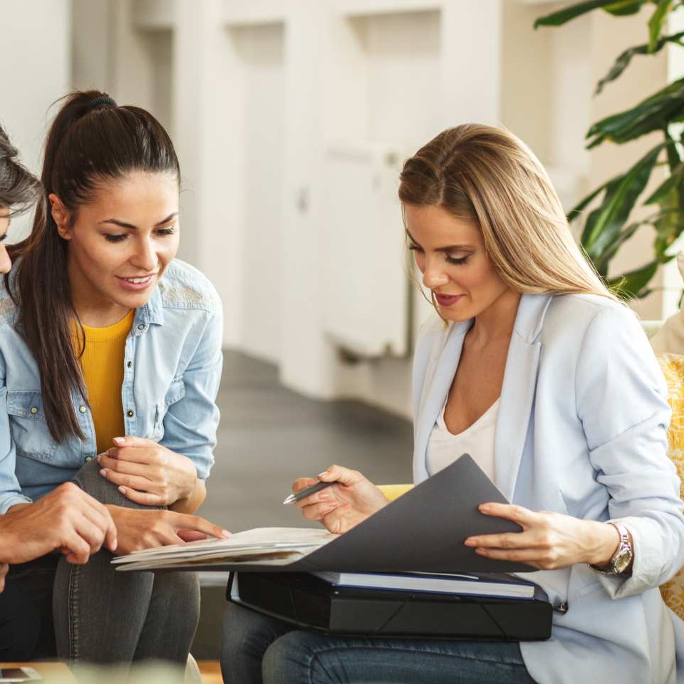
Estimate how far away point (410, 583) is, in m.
3.046
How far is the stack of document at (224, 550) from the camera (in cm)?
299.0
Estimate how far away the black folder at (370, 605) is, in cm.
305.1
